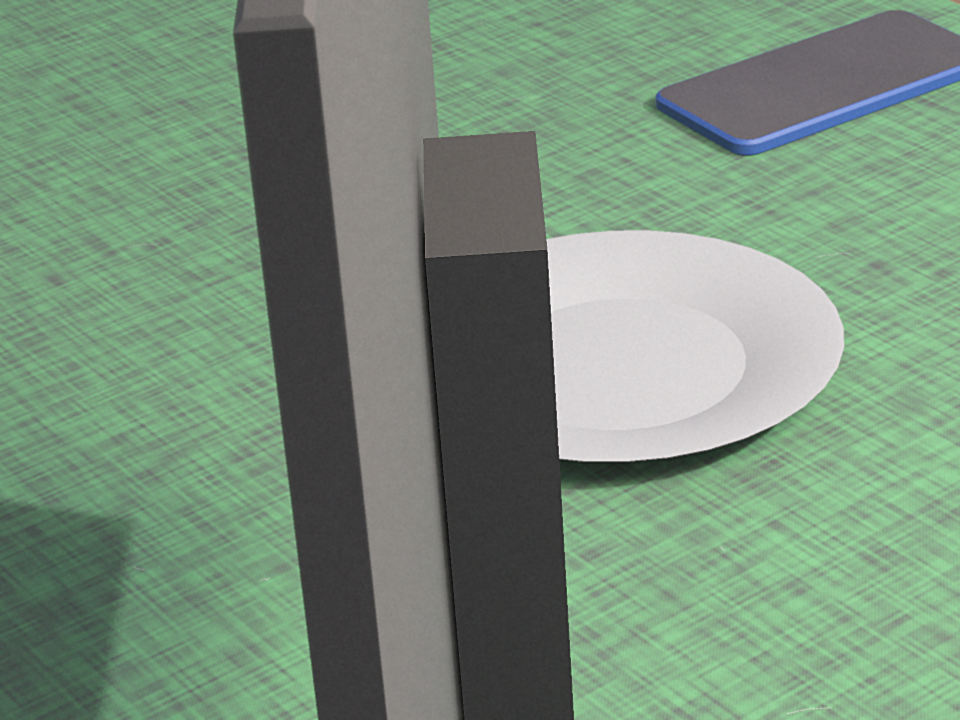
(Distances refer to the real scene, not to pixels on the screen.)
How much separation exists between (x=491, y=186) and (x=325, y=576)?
0.27 m

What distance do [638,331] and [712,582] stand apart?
0.17 metres

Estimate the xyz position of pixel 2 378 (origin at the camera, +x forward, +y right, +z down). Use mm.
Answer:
(1033, -194, 8)

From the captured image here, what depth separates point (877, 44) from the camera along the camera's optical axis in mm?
1235

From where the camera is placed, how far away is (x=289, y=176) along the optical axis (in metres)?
0.26

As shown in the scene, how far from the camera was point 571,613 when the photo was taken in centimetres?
87.4

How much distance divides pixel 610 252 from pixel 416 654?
0.69 m

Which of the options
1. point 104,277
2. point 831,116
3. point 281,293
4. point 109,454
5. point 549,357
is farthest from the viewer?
point 831,116

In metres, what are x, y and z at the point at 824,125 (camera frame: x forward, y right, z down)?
(1.174, 0.159, -0.109)

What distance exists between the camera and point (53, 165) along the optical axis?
119.7 centimetres

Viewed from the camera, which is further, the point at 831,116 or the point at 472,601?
the point at 831,116

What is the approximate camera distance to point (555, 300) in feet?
3.43

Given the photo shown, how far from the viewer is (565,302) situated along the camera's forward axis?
104.7 cm

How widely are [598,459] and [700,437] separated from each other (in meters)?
0.04

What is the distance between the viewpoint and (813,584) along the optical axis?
0.88 meters

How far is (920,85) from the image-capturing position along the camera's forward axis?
119.7cm

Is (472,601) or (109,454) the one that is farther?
(109,454)

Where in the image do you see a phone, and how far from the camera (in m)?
(815, 82), 1.203 m
